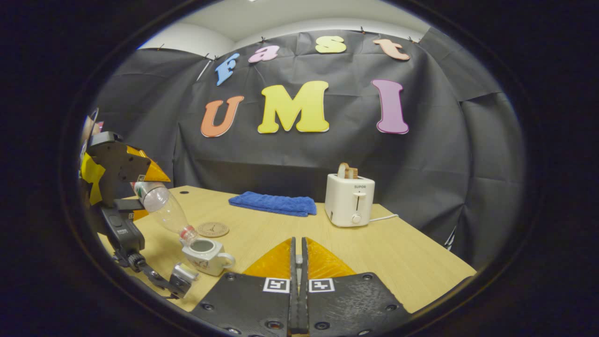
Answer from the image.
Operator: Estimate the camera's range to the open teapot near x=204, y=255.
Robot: ~15.1 centimetres.
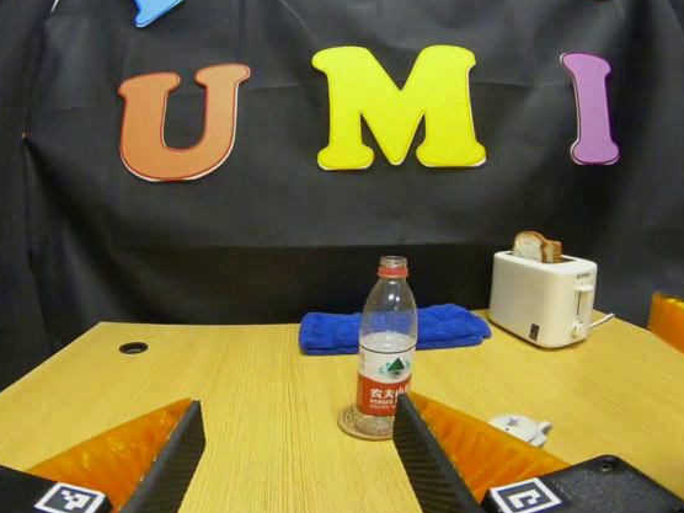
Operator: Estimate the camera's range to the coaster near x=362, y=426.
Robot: ~37.4 centimetres.
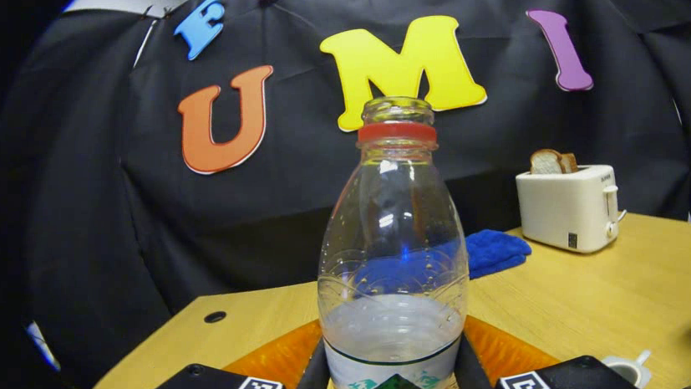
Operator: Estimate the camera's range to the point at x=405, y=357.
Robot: ~7.5 centimetres.
